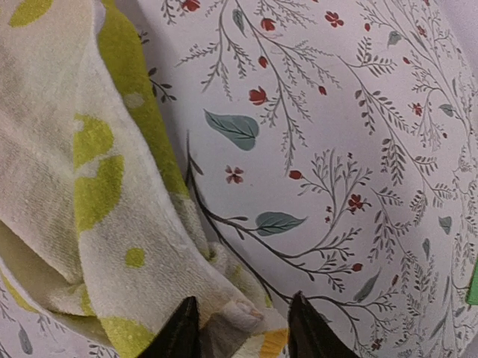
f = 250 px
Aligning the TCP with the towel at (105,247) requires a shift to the left.
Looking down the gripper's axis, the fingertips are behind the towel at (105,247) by 14 millimetres.
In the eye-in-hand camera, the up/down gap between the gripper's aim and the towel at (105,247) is 17 millimetres up.
